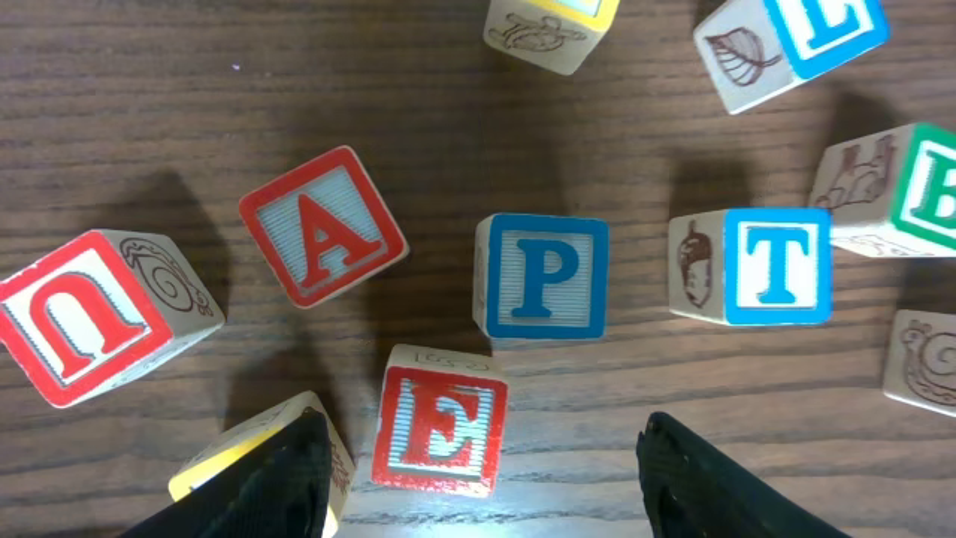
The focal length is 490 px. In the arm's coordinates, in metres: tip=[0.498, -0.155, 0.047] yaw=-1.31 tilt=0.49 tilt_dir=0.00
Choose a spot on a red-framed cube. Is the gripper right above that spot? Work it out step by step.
Red-framed cube: at (442, 411)
Going straight down, the gripper lands at: (465, 412)
Error right in the image ≈ -0.005 m
Error up in the image ≈ 0.000 m
Image right, in the arm's axes = (cos(yaw), sin(yaw)) = (cos(-1.31), sin(-1.31)) = (0.258, -0.966)
Image up, in the arm's axes = (-sin(yaw), cos(yaw)) = (0.966, 0.258)
Move = error right · image right + error up · image up = -0.005 · (0.258, -0.966) + 0.000 · (0.966, 0.258) = (-0.001, 0.005) m
Goal = tip + move = (0.498, -0.155) + (-0.001, 0.005) = (0.497, -0.150) m
Distance to move = √((-0.001)² + 0.005²) = 0.005 m
Lined up (within 0.02 m)? 0.005 < 0.02, so yes
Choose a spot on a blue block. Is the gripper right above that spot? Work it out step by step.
Blue block: at (545, 260)
Going straight down, the gripper lands at: (465, 412)
Error right in the image ≈ 0.019 m
Error up in the image ≈ 0.036 m
Image right, in the arm's axes = (cos(yaw), sin(yaw)) = (cos(-1.31), sin(-1.31)) = (0.258, -0.966)
Image up, in the arm's axes = (-sin(yaw), cos(yaw)) = (0.966, 0.258)
Move = error right · image right + error up · image up = 0.019 · (0.258, -0.966) + 0.036 · (0.966, 0.258) = (0.040, -0.009) m
Goal = tip + move = (0.498, -0.155) + (0.040, -0.009) = (0.538, -0.164) m
Distance to move = √(0.040² + (-0.009)²) = 0.041 m
Lined up (within 0.02 m)? 0.041 ≥ 0.02, so no
